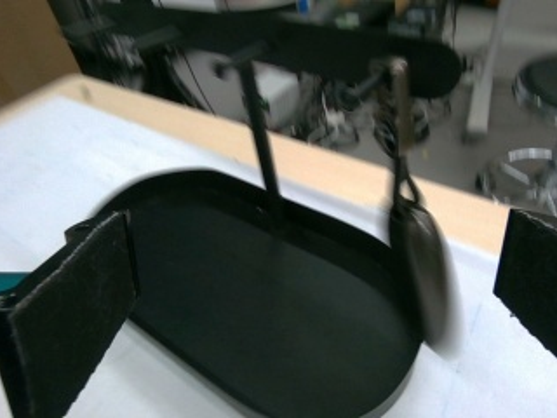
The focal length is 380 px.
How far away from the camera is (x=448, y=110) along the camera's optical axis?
159.4 centimetres

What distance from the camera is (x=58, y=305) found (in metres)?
0.06

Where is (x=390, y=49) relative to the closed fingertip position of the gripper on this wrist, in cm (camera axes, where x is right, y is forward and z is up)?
(3.9, 4.5, 7.3)

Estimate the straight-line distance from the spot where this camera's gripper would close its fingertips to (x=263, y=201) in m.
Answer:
0.24

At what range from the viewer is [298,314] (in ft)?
0.93

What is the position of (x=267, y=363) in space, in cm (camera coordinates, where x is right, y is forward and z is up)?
(-0.8, 25.7, -10.5)

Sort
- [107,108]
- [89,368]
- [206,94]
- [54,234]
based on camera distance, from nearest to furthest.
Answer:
1. [89,368]
2. [54,234]
3. [107,108]
4. [206,94]

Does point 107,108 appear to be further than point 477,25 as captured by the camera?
No

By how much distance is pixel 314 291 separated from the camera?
0.970ft

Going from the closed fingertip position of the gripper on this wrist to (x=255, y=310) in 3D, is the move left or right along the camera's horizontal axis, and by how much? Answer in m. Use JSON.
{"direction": "left", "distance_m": 0.026}

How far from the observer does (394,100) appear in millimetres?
156

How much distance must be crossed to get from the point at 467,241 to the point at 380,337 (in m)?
0.13

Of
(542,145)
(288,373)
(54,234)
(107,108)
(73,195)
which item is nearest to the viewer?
(288,373)

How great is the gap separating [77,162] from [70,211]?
3.62 inches

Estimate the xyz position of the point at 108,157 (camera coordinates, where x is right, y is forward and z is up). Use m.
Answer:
(-0.209, 0.462, 0.063)

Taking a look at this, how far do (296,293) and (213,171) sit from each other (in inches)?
5.71

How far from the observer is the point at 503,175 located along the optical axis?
4.040ft

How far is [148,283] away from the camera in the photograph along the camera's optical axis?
317mm

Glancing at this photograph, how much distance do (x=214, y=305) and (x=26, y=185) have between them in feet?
1.00

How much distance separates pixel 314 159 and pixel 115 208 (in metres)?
0.22

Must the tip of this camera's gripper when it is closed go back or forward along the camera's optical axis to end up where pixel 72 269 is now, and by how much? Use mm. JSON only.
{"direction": "back", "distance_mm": 47}

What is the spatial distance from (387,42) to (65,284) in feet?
0.49

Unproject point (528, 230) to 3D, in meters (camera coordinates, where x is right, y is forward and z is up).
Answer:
(0.056, 0.085, -0.005)

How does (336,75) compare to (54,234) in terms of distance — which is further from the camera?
(54,234)

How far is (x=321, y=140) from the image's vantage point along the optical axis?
5.007 ft

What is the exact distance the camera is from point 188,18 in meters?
0.21

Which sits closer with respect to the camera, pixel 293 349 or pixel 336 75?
pixel 336 75
